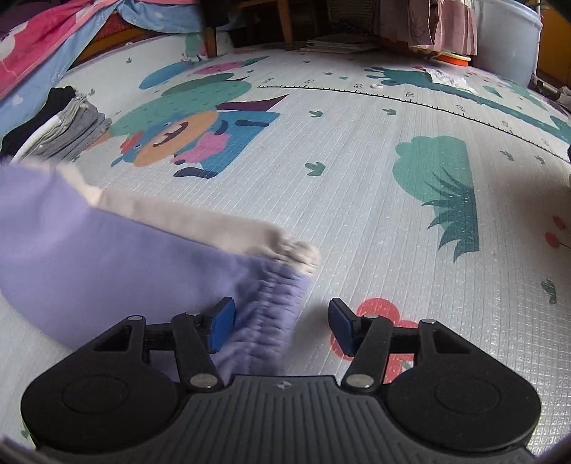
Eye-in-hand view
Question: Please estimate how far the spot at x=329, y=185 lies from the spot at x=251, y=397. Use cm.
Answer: 21.4

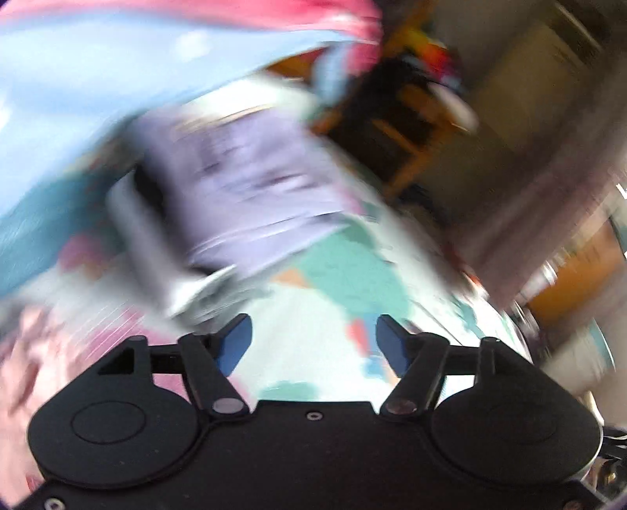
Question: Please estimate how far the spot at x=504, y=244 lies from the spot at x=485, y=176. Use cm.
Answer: 47.1

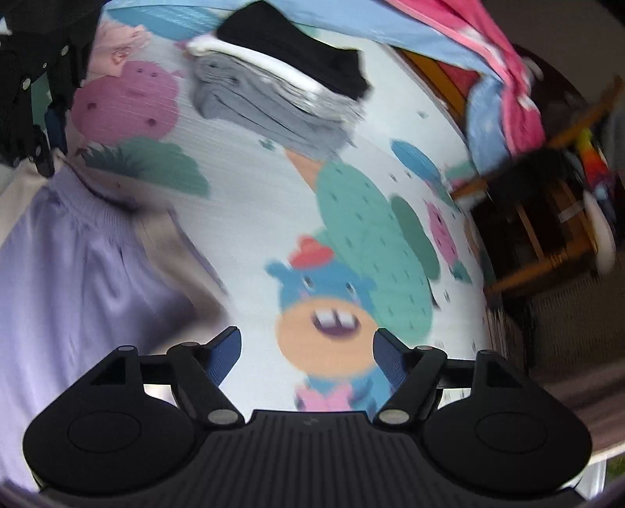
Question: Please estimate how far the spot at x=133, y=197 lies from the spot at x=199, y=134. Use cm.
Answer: 13.1

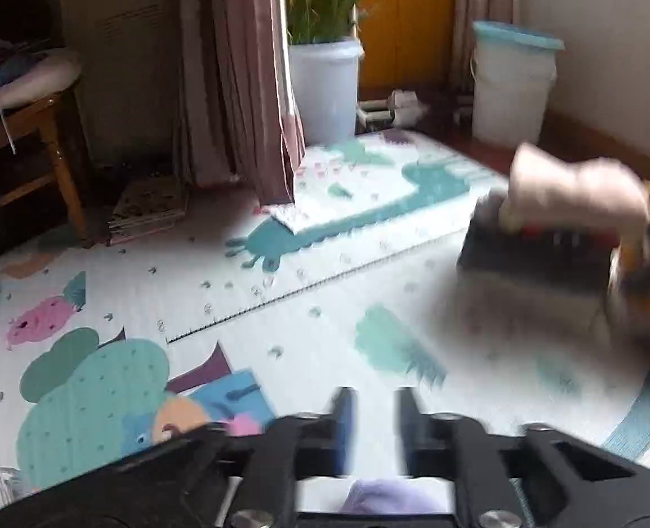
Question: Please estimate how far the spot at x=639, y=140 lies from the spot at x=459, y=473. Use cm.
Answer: 171.1

